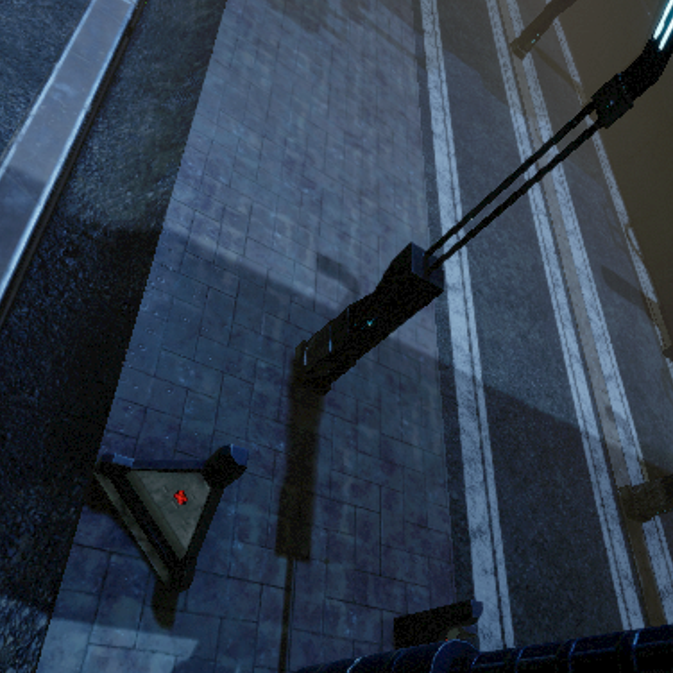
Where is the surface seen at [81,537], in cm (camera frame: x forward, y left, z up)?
(521, 244, -194)

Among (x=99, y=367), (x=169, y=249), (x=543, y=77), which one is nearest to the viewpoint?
(x=99, y=367)

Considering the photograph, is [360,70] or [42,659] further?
[360,70]

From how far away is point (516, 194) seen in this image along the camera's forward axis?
5.53 meters

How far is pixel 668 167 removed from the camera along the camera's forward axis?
20.4 metres

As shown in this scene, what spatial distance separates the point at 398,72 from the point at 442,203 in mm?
4227

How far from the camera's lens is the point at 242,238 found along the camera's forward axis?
8.73 metres

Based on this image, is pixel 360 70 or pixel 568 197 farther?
pixel 568 197

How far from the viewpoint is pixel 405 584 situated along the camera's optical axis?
710 centimetres

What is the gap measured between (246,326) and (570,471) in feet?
22.5

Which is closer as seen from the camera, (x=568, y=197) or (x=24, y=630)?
(x=24, y=630)

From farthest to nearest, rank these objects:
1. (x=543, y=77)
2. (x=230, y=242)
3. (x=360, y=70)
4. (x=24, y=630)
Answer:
(x=543, y=77)
(x=360, y=70)
(x=230, y=242)
(x=24, y=630)

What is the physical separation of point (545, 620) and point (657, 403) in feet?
27.6

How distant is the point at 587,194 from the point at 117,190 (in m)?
15.7

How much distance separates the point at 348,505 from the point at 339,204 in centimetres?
568

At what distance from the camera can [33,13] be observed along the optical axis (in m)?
10.3

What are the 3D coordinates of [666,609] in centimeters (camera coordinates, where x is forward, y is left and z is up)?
(1026, -618, -514)

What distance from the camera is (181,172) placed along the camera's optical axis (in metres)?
8.71

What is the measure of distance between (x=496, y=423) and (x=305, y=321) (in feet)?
13.2

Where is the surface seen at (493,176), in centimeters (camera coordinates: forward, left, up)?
(1552, -402, 399)

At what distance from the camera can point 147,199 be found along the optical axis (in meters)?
8.65

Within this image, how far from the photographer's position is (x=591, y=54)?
26.6 m

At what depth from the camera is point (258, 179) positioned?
9.69 m
